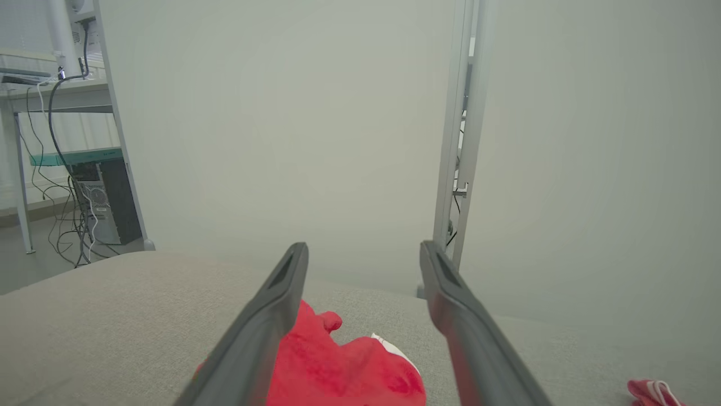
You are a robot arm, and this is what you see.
Prompt: Is the spot at (229, 175) less than 52 inches away from where the picture was taken?
[A] No [B] Yes
Response: B

Prompt: Farther one, the spot at (176, 200) or the spot at (168, 305)?
[A] the spot at (168, 305) [B] the spot at (176, 200)
Response: B

Prompt: What distance is the spot at (639, 120) from the camera at?
[A] 35.1 inches [B] 65.1 inches [C] 10.2 inches [D] 18.9 inches
Response: D

Prompt: Need depth of the spot at (618, 184) from the camera.
[A] 12.1 inches [B] 7.2 inches [C] 20.4 inches
Response: C

Prompt: I want to know how far the spot at (485, 91) is from the camera.
[A] 7.2 inches [B] 37.4 inches [C] 21.6 inches [D] 12.5 inches
Response: C

Prompt: Quick one: depth of the spot at (49, 173)?
[A] 74.9 inches [B] 41.1 inches
Response: A

